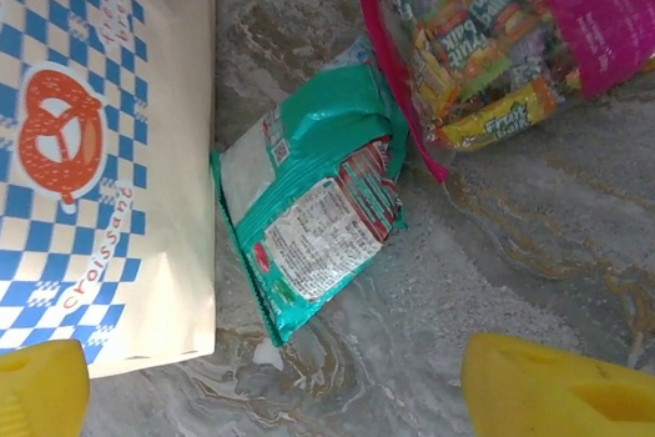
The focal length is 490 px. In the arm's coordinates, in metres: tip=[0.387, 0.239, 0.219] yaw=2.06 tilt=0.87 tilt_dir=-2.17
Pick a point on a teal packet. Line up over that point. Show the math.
Teal packet: pixel (312, 214)
Spot straight below the gripper: (454, 336)
Gap right in the image ≈ -0.055 m
Gap up in the image ≈ 0.063 m
Image right, in the arm's axes = (cos(yaw), sin(yaw)) = (cos(2.06), sin(2.06)) = (-0.470, 0.883)
Image up, in the arm's axes = (-sin(yaw), cos(yaw)) = (-0.883, -0.470)
Move = gap right * image right + gap up * image up = -0.055 * (-0.470, 0.883) + 0.063 * (-0.883, -0.470) = (-0.030, -0.078) m
Target = tip + move = (0.387, 0.239) + (-0.030, -0.078) = (0.357, 0.161) m
Length of the move = sqrt((-0.030)^2 + (-0.078)^2) = 0.084 m
Lined up to begin with (within 0.02 m)? 0.084 >= 0.02, so no
